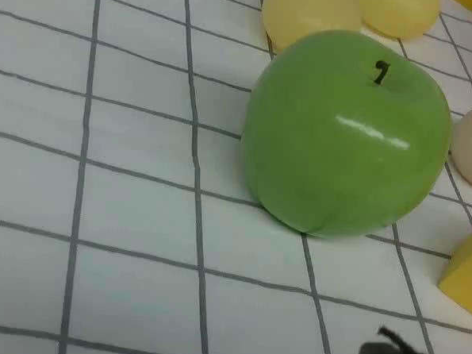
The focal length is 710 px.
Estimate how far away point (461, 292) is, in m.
0.301
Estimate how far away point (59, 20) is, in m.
0.329
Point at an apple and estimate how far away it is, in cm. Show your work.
Position in the image: (347, 130)
Opposite edges: (253, 88), (430, 189)
Span in the image = √((430 − 253)² + (189 − 88)²) = 204 px
True span ≈ 7.6 cm
Distance from the camera = focal length × true span ÷ span in the image = 710 × 7.6 ÷ 204 = 26.5 cm
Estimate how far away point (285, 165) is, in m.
0.262
